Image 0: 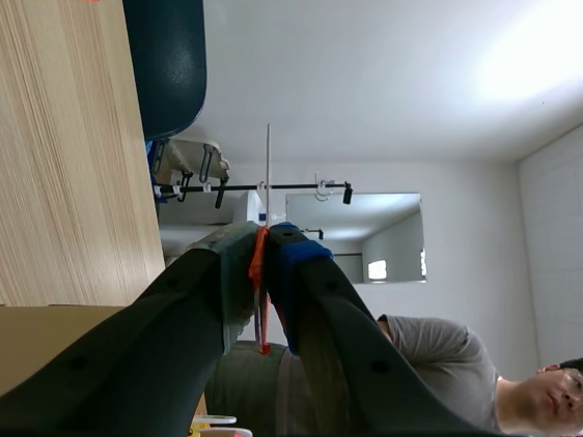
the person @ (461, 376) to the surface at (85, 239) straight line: 88 cm
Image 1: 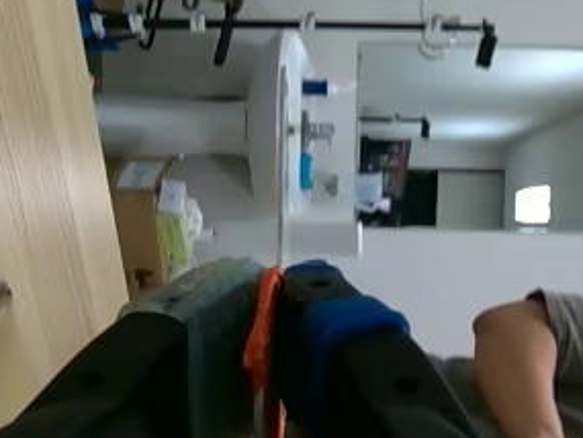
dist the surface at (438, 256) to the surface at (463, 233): 11 cm
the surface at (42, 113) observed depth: 47 cm
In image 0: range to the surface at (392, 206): 277 cm
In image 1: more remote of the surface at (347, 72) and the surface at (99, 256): the surface at (347, 72)
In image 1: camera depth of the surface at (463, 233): 256 cm
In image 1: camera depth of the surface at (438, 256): 257 cm
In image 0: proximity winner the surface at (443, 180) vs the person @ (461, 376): the person @ (461, 376)
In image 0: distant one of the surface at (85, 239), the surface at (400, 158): the surface at (400, 158)
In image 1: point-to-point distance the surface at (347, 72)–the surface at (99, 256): 210 cm
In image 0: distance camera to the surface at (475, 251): 259 cm
